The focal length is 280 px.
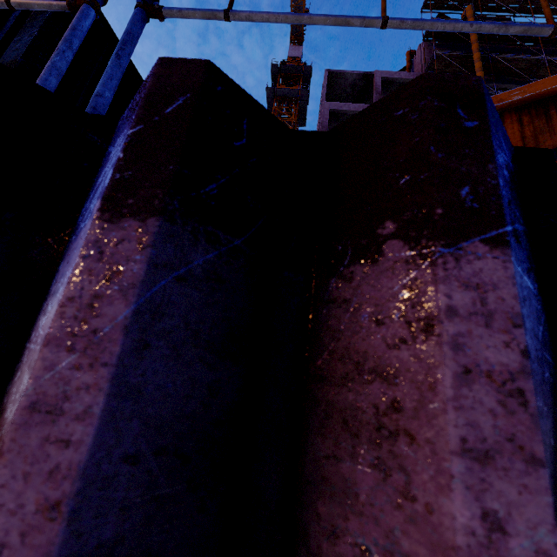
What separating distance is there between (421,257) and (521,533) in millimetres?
313

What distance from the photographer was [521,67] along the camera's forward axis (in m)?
21.6

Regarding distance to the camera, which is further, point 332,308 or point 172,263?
point 332,308

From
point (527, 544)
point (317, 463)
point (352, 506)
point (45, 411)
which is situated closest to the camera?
point (527, 544)

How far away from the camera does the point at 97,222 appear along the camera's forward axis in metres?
0.42

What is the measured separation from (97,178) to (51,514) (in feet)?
1.87

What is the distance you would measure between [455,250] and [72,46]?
1.50 m

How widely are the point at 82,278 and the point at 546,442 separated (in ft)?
2.01

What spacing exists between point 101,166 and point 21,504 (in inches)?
23.6

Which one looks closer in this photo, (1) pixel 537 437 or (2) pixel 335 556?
(1) pixel 537 437

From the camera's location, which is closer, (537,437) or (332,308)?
(537,437)

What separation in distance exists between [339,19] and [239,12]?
393 millimetres

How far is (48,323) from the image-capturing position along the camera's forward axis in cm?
38

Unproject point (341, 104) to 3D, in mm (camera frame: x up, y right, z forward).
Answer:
(13824, 4999, 22062)

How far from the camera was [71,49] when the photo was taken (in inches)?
41.7

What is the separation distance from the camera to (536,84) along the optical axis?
2.00 m

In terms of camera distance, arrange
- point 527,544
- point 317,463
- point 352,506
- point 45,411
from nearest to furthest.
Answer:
point 527,544
point 45,411
point 352,506
point 317,463

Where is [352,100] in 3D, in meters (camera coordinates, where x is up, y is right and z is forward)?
(16.42, 6.86, 25.69)

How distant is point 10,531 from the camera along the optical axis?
0.95 feet

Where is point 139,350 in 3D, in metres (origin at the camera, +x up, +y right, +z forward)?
(-0.09, -0.18, 0.37)

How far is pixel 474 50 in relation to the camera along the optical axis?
20359mm

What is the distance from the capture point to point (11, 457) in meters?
0.31

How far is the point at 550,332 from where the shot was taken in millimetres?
485
